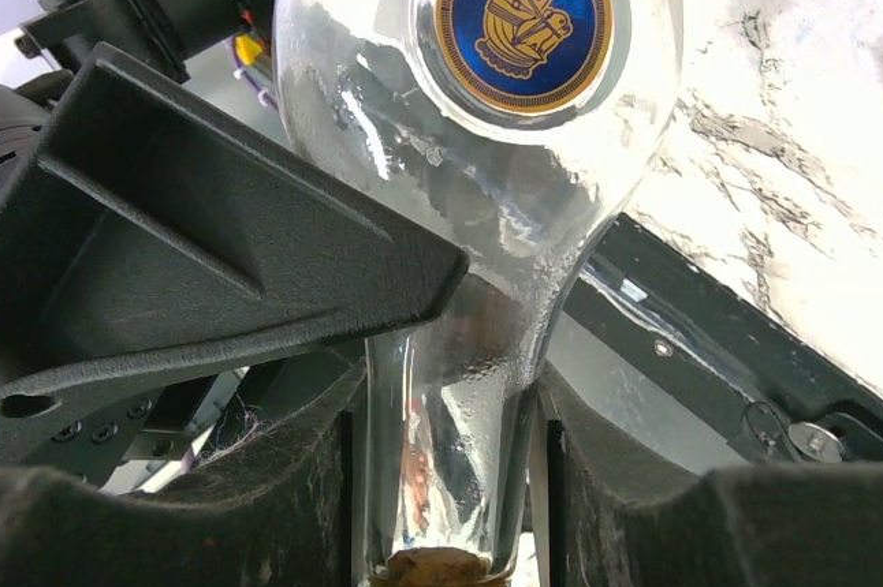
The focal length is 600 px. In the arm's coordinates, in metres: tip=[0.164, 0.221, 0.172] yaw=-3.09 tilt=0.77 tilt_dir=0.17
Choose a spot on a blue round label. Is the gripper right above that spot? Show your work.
Blue round label: at (521, 8)
Spot straight below the gripper: (767, 83)
Gap right in the picture ≈ -0.004 m
Gap up in the picture ≈ 0.081 m
Picture right, in the arm's axes = (cos(yaw), sin(yaw)) = (cos(-3.09), sin(-3.09)) = (-0.999, -0.052)
Picture up, in the arm's axes = (-sin(yaw), cos(yaw)) = (0.052, -0.999)
Move = gap right * picture right + gap up * picture up = -0.004 * (-0.999, -0.052) + 0.081 * (0.052, -0.999) = (0.008, -0.081) m
Target = tip + move = (0.164, 0.221) + (0.008, -0.081) = (0.172, 0.140) m
Distance to move = sqrt(0.008^2 + (-0.081)^2) = 0.081 m
Lined up (within 0.02 m)? 0.081 >= 0.02, so no
